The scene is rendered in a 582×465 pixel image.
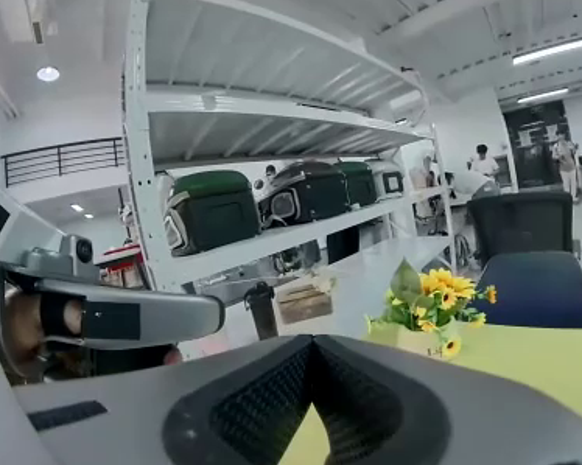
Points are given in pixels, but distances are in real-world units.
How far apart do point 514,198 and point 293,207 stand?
3.131ft

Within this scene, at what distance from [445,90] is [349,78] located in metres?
4.034

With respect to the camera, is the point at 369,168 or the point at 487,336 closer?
the point at 487,336

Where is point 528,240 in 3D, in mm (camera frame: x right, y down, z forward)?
(1065, 48, 766)

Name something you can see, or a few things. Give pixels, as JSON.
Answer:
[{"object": "dark blue chair", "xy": [537, 280]}]

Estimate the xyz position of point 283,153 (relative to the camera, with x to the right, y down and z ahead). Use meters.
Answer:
(-0.047, -0.493, 1.415)

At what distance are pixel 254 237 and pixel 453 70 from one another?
4.563 m

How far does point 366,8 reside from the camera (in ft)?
5.658

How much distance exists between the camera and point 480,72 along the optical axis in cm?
288.6

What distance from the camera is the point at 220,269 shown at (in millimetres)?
602

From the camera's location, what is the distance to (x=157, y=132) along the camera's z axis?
681 millimetres

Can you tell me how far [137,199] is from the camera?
489 mm

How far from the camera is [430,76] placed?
3.248m

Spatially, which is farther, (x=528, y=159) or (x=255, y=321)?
(x=528, y=159)

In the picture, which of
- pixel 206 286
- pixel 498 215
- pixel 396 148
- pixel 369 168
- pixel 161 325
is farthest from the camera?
pixel 206 286

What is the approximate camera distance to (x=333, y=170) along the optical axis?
3.242 ft

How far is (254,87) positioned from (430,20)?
7.055 feet

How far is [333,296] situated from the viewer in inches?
42.56
